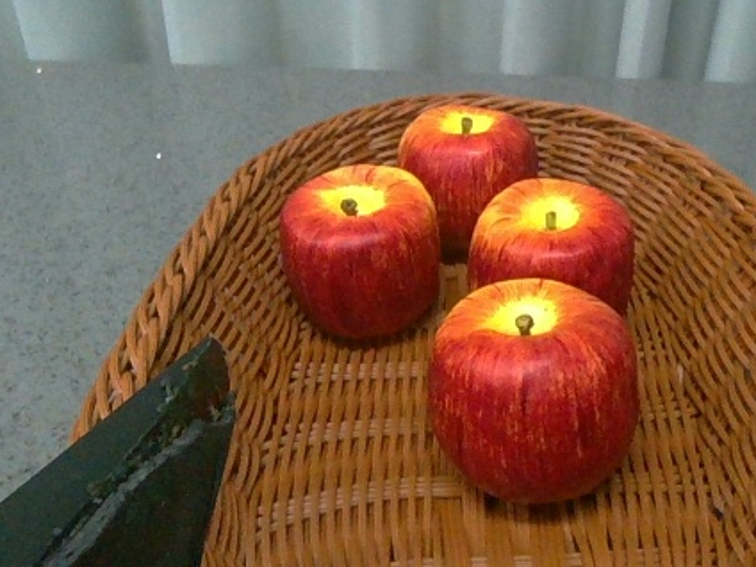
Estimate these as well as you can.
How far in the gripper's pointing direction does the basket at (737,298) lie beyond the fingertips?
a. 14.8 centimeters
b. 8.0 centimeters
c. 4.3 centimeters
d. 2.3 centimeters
a. 14.8 centimeters
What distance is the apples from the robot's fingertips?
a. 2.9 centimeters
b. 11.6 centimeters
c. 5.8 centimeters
b. 11.6 centimeters
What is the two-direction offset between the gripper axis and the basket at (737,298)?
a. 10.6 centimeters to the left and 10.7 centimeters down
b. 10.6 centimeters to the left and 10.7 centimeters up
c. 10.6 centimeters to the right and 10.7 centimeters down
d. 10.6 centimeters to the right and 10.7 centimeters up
c. 10.6 centimeters to the right and 10.7 centimeters down
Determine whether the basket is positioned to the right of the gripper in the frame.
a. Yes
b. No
a. Yes
